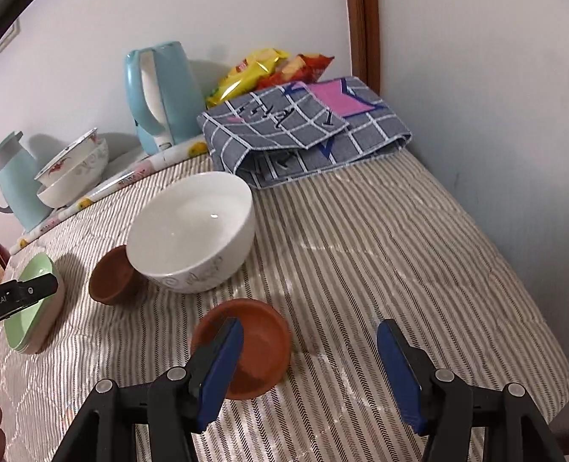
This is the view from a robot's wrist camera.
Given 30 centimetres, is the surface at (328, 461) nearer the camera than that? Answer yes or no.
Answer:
Yes
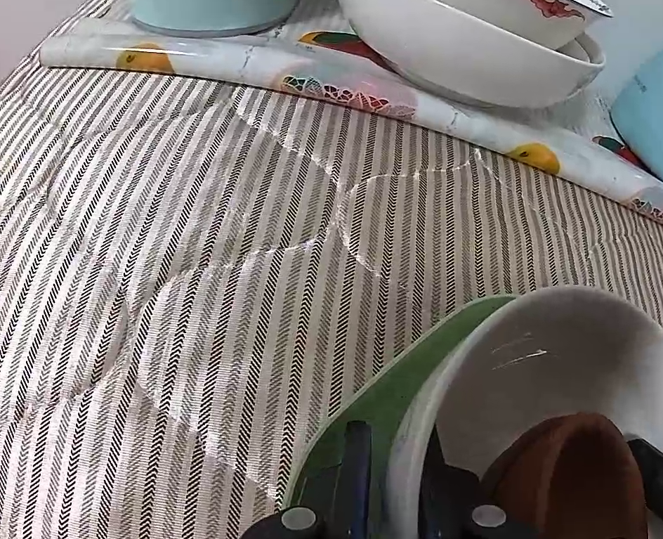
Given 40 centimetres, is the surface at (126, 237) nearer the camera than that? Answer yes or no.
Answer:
Yes
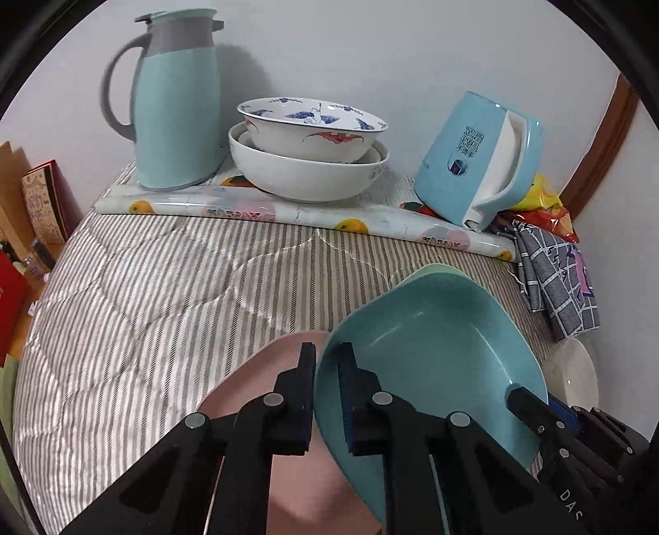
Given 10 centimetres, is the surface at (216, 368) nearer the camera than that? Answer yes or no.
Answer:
No
